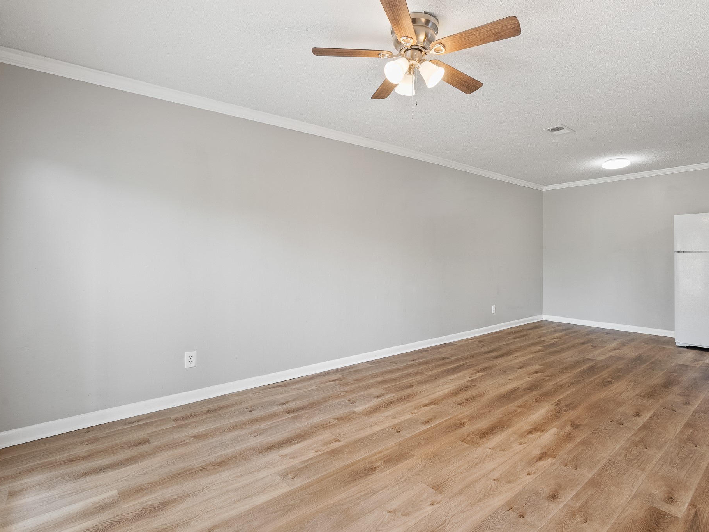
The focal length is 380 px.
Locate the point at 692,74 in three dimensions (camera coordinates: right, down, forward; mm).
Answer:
(2406, -1366, 2727)

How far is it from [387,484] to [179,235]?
2325 millimetres

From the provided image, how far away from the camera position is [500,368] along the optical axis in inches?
158

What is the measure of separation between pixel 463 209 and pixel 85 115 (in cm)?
450

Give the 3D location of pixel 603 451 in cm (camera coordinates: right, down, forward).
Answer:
(152, 113, 233)

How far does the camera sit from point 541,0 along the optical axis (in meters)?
1.95

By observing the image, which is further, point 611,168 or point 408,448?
point 611,168

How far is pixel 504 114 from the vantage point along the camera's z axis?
3.47 metres

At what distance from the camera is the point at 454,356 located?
4.48m

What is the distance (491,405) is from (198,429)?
2.22 meters

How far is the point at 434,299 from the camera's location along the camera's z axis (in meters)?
5.02

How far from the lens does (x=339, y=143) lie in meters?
4.01

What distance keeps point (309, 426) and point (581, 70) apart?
10.3 feet

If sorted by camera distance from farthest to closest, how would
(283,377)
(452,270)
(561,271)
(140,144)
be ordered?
(561,271)
(452,270)
(283,377)
(140,144)

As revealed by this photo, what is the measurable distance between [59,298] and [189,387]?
1.14 metres

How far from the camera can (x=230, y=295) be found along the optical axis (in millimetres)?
3243

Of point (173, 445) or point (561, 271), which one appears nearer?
point (173, 445)

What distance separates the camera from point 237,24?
2.14m

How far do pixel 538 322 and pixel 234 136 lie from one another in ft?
19.5

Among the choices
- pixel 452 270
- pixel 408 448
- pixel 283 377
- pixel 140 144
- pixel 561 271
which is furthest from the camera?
pixel 561 271

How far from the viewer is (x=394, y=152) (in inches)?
178

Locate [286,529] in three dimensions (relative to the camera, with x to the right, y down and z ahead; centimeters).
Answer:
(-30, 115, 164)
